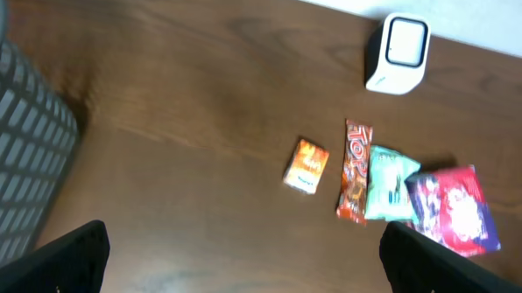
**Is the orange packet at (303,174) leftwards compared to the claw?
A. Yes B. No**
B

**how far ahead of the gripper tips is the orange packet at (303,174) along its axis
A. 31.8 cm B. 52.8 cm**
A

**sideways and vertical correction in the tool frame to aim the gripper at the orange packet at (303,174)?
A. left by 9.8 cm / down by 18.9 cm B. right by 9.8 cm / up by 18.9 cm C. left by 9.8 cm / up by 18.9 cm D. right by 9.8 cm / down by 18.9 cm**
D

